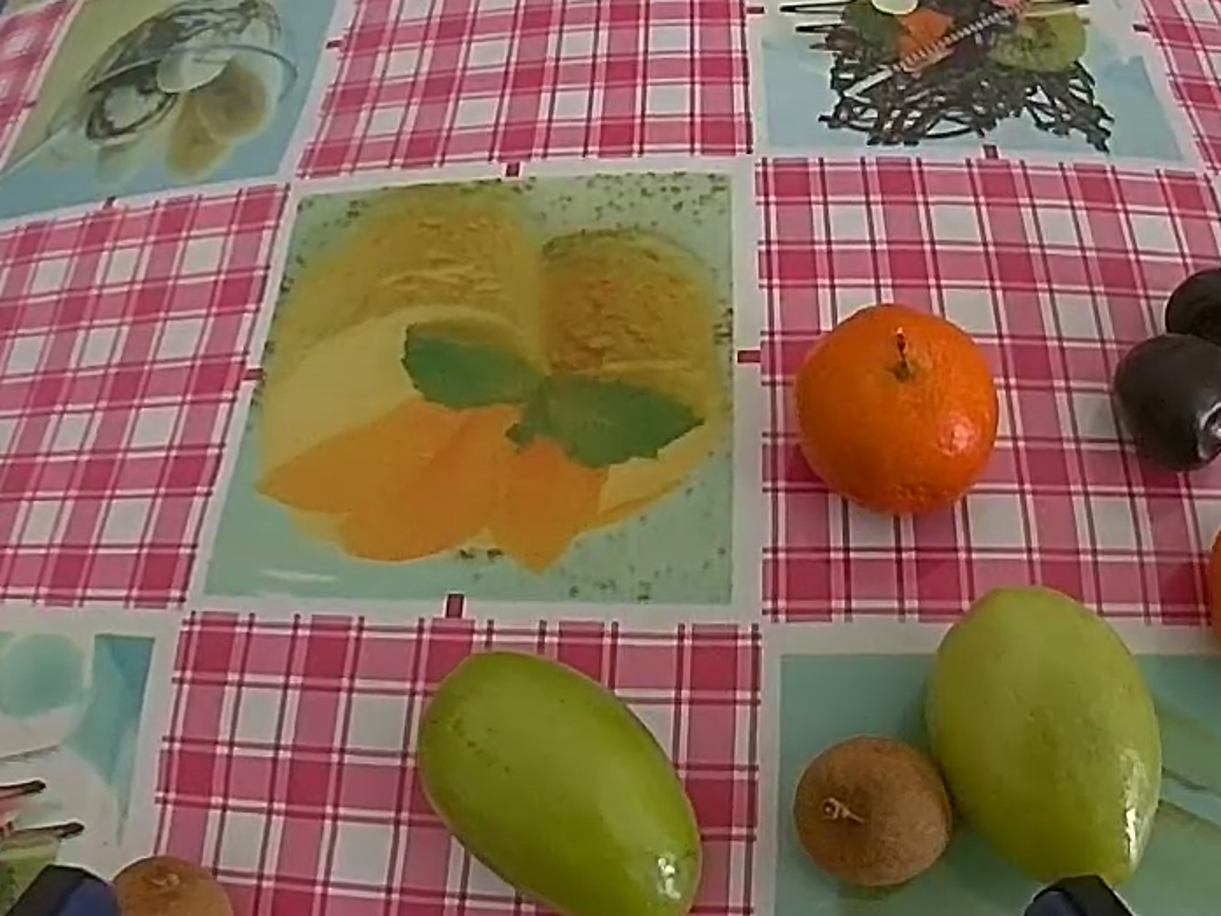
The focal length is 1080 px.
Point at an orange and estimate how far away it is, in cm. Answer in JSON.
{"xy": [897, 407], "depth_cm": 18.3}
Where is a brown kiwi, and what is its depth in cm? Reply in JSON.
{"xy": [869, 801], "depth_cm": 16.4}
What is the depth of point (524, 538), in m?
0.219
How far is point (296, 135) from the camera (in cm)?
28.2
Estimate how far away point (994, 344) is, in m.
0.221
